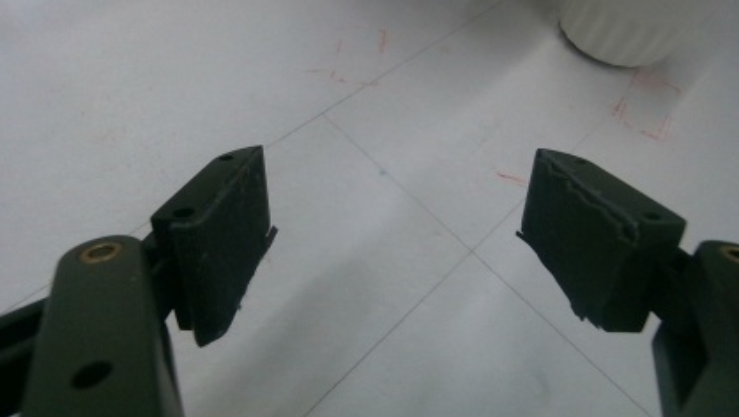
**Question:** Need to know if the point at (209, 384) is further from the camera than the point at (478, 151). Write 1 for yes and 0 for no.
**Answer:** 0

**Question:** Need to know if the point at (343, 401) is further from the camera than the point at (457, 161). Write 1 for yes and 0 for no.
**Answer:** 0

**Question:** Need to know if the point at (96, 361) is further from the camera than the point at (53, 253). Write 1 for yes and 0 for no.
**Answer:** 0

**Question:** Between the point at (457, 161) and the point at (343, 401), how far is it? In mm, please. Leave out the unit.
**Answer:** 108

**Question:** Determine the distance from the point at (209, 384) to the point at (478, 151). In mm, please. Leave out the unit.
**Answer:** 142

